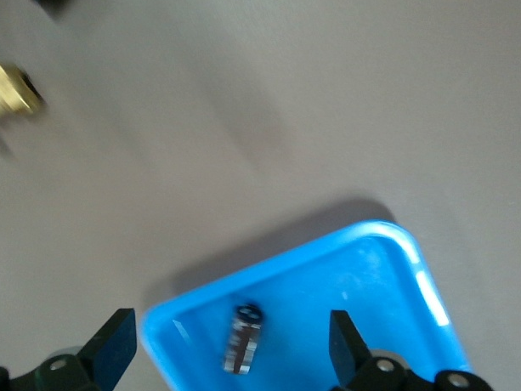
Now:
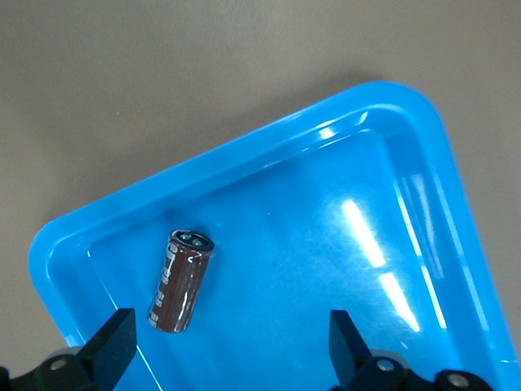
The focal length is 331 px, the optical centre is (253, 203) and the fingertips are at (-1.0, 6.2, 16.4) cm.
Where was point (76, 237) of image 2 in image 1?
[170, 316]
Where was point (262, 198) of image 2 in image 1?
[297, 282]
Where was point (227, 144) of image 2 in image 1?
[273, 257]
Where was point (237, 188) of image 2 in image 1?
[280, 277]
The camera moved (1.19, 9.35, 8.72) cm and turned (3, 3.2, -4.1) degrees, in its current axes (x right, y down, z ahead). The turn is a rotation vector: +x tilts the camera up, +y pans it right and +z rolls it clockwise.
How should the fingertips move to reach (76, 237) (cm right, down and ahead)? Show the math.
Same point in image 1: (170, 316)
Lens distortion: small
Without the rotation = (170, 316) rotated by (-3, -3.2, 4.1) degrees = (139, 331)
Shift in y = 331 - 237 = 94 px
Pixels from centre = 331 - 203 = 128 px
Depth = (focal length * move down - pixels from centre * move ahead) / shift = (331 * 9.35 - 128 * 8.72) / 94 = (3094.85 - 1116.16) / 94 = 1978.69 / 94 = 21.0 cm
Right of the camera = (x - centre x) * depth / focal length = (76 - 253) * 21.0 / 331 = -11.2 cm
Down from the camera = (y - centre y) * depth / focal length = (237 - 203) * 21.0 / 331 = 2.2 cm
Offset = (right, down, depth) - fingertips = (-11.2, 2.2, 21.0) - (-1.0, 6.2, 16.4) = (-10.2, -4.0, 4.6) cm
If I closed now, would that point be between the fingertips? no
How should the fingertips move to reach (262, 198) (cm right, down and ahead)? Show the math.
Same point in image 1: (297, 282)
Lens distortion: small
Without the rotation = (297, 282) rotated by (-3, -3.2, 4.1) degrees = (272, 302)
Shift in y = 302 - 198 = 104 px
Pixels from centre = 302 - 203 = 99 px
Depth = (focal length * move down - pixels from centre * move ahead) / shift = (331 * 9.35 - 99 * 8.72) / 104 = (3094.85 - 863.28) / 104 = 2231.57 / 104 = 21.5 cm
Right of the camera = (x - centre x) * depth / focal length = (262 - 253) * 21.5 / 331 = 0.6 cm
Down from the camera = (y - centre y) * depth / focal length = (198 - 203) * 21.5 / 331 = -0.3 cm
Offset = (right, down, depth) - fingertips = (0.6, -0.3, 21.5) - (-1.0, 6.2, 16.4) = (1.6, -6.5, 5.1) cm
If I closed now, would that point be between the fingertips? no
